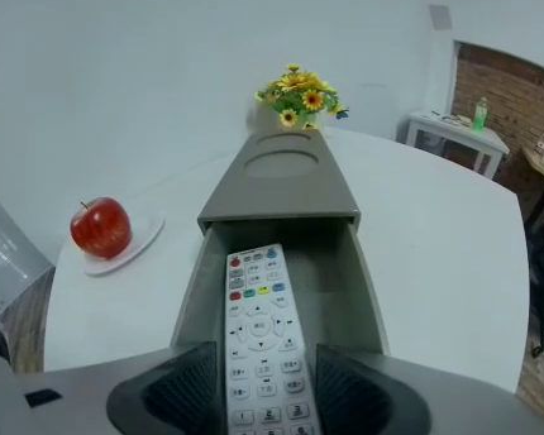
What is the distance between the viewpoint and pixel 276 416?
0.06 m

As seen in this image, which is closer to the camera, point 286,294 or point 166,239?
point 286,294

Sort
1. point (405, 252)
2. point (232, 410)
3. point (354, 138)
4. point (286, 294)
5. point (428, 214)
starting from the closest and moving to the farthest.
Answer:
point (232, 410) → point (286, 294) → point (405, 252) → point (428, 214) → point (354, 138)

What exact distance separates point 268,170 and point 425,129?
129.1 cm

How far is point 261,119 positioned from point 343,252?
1.606 ft

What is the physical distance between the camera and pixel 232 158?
0.47 m

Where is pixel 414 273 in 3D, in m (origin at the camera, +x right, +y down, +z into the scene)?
(0.142, 0.051, 0.160)

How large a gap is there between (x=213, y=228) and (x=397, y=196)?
27.3 cm

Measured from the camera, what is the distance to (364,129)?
876mm

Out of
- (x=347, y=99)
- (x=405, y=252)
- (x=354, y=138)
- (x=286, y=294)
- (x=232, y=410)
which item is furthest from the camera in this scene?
(x=347, y=99)

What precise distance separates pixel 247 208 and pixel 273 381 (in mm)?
119

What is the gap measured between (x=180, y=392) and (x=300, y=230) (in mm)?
166

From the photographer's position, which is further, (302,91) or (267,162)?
(302,91)

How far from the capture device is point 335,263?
6.51 inches

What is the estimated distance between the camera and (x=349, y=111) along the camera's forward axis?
0.75 meters

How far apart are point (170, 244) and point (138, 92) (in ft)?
1.09

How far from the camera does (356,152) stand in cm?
42.9

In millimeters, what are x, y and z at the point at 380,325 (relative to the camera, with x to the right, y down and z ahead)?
(55, 52, 79)

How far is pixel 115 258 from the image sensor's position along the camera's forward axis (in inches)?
8.56

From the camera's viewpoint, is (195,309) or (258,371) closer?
(258,371)

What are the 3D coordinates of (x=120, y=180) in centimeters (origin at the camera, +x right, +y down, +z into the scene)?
(-32.7, -9.3, 35.7)

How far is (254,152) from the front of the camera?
0.841 feet

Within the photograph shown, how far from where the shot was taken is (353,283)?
0.12 metres
